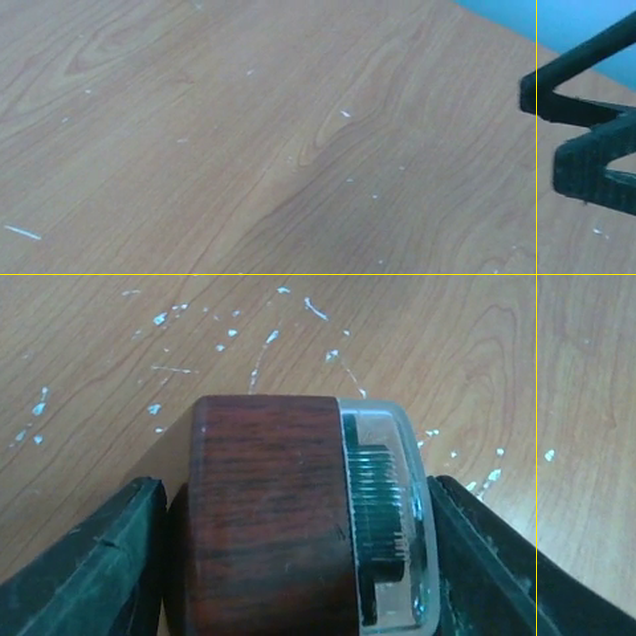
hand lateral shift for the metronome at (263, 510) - 5 millimetres to the left.
